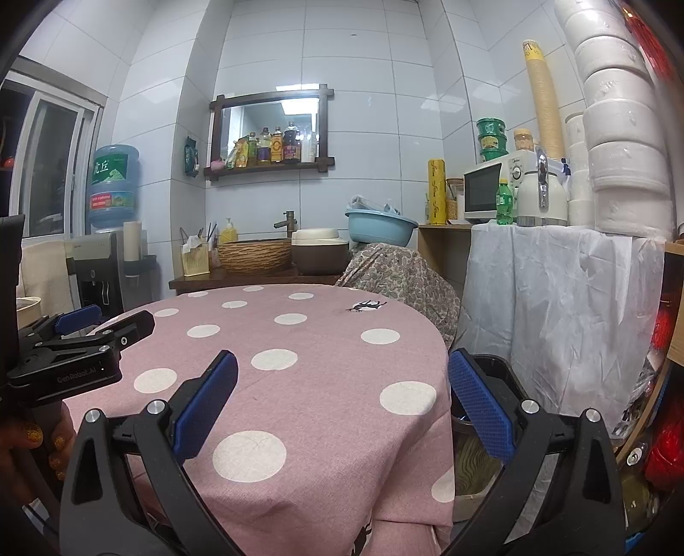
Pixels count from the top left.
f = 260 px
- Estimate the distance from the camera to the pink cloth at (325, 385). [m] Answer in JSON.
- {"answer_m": 0.312}
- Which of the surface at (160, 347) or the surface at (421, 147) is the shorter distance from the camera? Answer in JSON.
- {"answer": "surface at (160, 347)"}
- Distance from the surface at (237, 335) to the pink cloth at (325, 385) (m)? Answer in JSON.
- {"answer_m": 0.235}
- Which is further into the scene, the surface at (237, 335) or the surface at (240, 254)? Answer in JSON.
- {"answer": "surface at (240, 254)"}
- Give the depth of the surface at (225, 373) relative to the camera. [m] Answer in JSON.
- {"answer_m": 0.099}
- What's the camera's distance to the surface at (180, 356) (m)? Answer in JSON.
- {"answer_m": 0.361}
